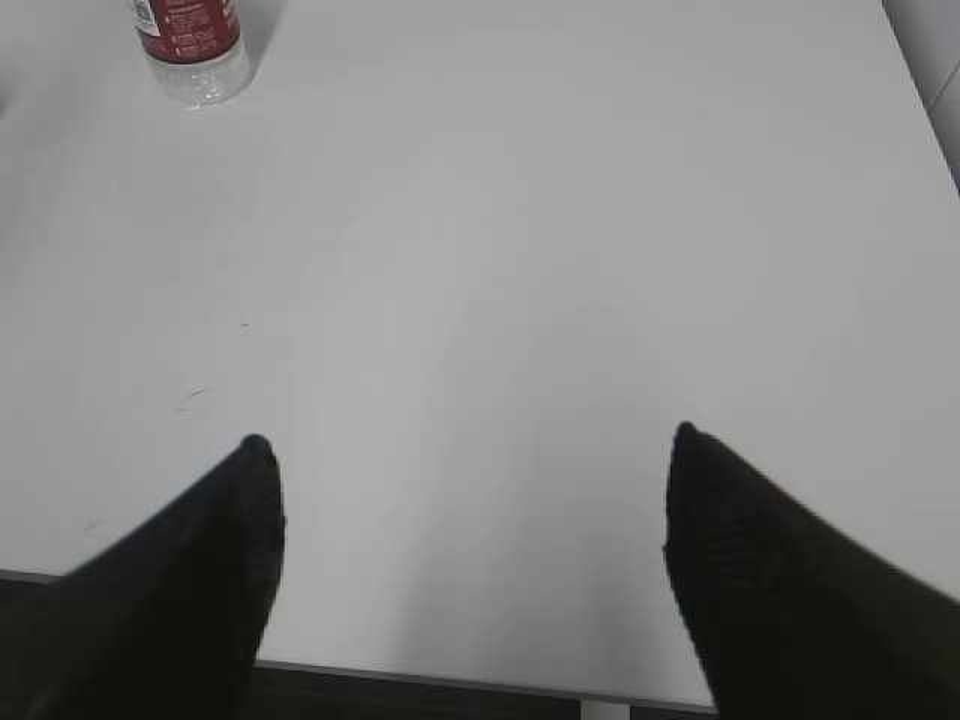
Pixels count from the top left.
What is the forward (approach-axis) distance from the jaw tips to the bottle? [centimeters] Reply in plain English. Around 40.9cm to go.
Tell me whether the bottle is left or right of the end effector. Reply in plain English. Left!
